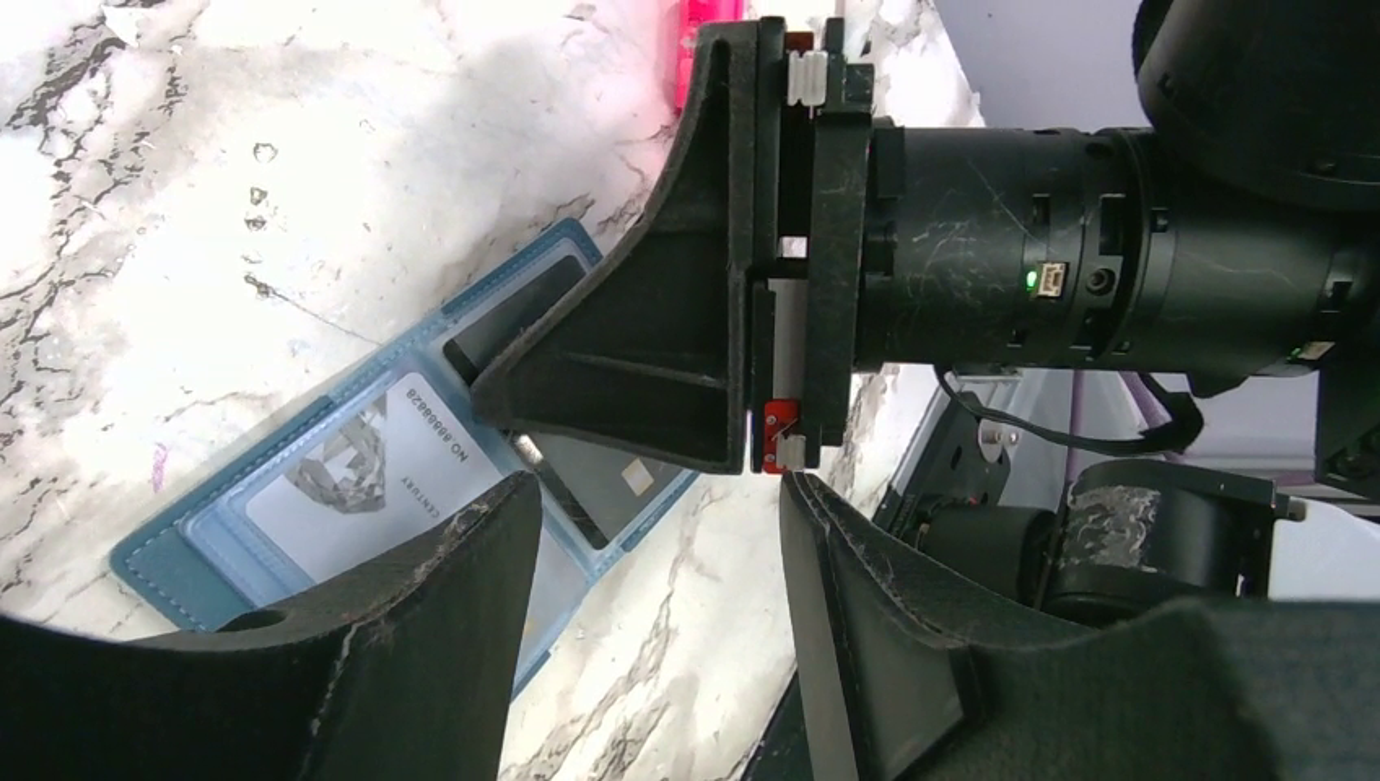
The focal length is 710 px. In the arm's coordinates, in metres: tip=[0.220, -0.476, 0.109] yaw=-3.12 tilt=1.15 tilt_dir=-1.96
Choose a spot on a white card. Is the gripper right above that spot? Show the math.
White card: pixel (399, 467)
Going straight down, the gripper lands at: (476, 487)
Gap right in the picture: about -0.024 m
Gap up in the picture: about 0.006 m
Picture right, in the arm's axes = (cos(yaw), sin(yaw)) = (cos(-3.12), sin(-3.12)) = (-1.000, -0.022)
Picture up, in the arm's axes = (-sin(yaw), cos(yaw)) = (0.022, -1.000)
Move = gap right * picture right + gap up * picture up = -0.024 * (-1.000, -0.022) + 0.006 * (0.022, -1.000) = (0.024, -0.005) m
Target = tip + move = (0.220, -0.476) + (0.024, -0.005) = (0.244, -0.481) m
Distance to move = sqrt(0.024^2 + (-0.005)^2) = 0.025 m
Lined up (within 0.02 m)? 0.025 >= 0.02, so no
